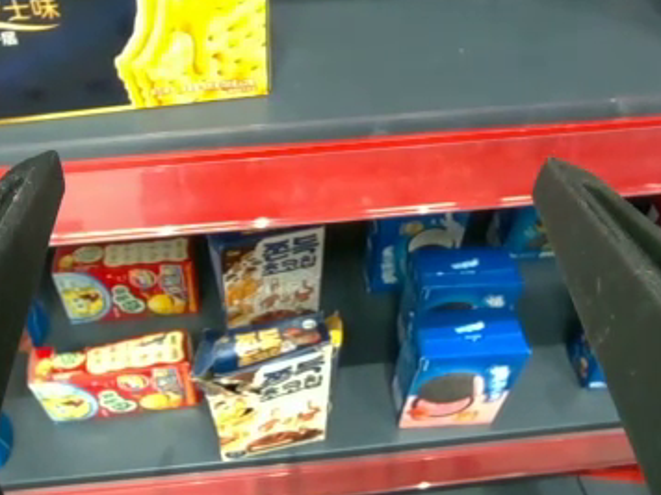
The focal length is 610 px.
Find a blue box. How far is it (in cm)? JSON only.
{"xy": [459, 366], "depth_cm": 52.2}
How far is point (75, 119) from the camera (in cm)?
29.9
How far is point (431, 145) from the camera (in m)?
0.294
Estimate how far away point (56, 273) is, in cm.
63.5
